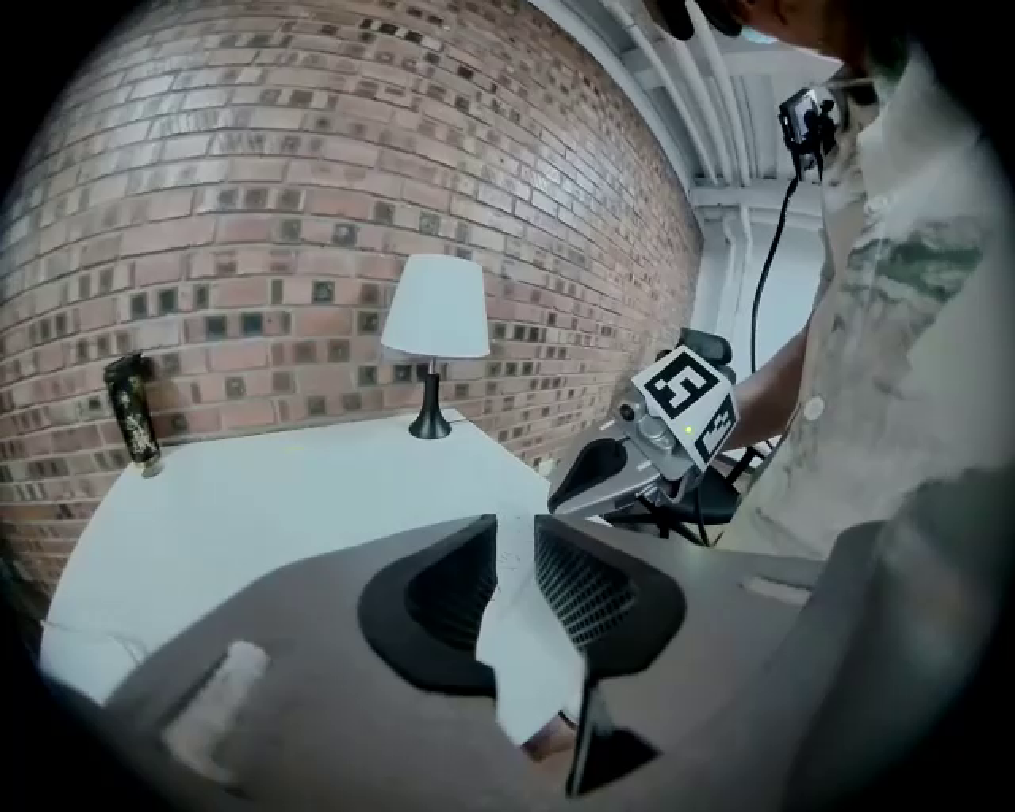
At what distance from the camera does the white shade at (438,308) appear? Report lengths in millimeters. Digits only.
367
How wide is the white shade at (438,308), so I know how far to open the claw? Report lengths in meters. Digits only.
0.164
